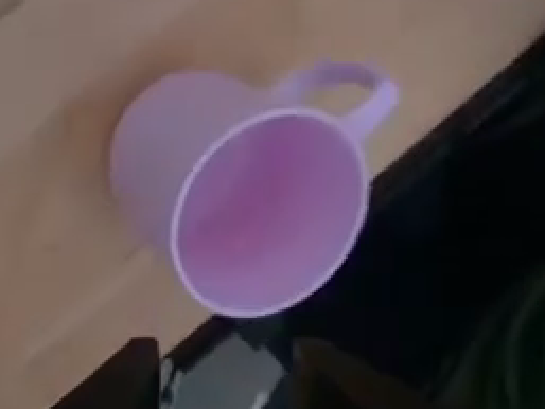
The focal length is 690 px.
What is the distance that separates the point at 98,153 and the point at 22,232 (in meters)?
0.050

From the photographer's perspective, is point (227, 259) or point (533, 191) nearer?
point (227, 259)

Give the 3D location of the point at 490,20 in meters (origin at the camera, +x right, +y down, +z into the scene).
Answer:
(0.117, -0.100, 0.407)

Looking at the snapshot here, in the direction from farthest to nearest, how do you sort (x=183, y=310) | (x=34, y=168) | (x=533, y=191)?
(x=533, y=191)
(x=183, y=310)
(x=34, y=168)

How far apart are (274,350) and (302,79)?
162 mm

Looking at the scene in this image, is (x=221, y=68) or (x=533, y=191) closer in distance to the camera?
(x=221, y=68)

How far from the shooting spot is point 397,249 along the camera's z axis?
0.439m

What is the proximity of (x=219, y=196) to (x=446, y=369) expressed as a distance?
0.848 feet

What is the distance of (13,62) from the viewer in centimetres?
27.4

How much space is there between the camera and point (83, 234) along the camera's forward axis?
1.051ft

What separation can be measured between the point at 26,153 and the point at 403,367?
31.1cm

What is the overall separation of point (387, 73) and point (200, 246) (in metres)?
0.149

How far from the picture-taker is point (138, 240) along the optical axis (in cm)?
33.9

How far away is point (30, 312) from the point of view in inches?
12.64

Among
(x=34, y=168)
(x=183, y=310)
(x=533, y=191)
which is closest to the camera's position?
(x=34, y=168)

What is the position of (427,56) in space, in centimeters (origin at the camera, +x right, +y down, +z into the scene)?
(8.1, -7.9, 39.4)

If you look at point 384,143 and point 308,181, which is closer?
point 308,181

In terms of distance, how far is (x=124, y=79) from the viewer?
30.4 cm

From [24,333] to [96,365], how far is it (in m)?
0.047

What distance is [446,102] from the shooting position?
0.415 meters

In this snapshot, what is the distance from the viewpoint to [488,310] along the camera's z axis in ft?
1.646

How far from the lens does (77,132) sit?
0.986 ft

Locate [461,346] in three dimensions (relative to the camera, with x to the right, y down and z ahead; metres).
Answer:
(0.131, 0.101, 0.503)
